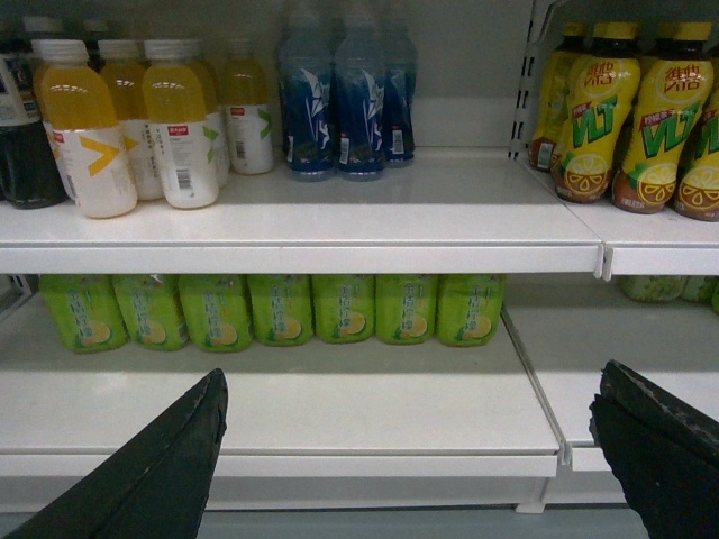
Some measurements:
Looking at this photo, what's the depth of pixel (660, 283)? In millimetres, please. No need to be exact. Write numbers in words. Seven hundred ninety-four millimetres
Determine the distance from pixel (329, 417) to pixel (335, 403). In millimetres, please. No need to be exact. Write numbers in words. Twenty-four millimetres
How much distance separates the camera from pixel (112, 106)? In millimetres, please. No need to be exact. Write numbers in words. Four hundred ninety-six millimetres
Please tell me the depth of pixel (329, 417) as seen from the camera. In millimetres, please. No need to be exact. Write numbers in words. Six hundred twelve millimetres
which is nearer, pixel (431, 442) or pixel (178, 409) Pixel (178, 409)
